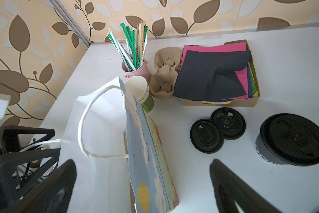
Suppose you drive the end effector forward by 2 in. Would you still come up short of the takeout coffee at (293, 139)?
Yep
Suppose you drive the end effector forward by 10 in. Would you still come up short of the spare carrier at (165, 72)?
Yep
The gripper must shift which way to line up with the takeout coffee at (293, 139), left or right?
right
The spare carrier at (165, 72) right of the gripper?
Yep
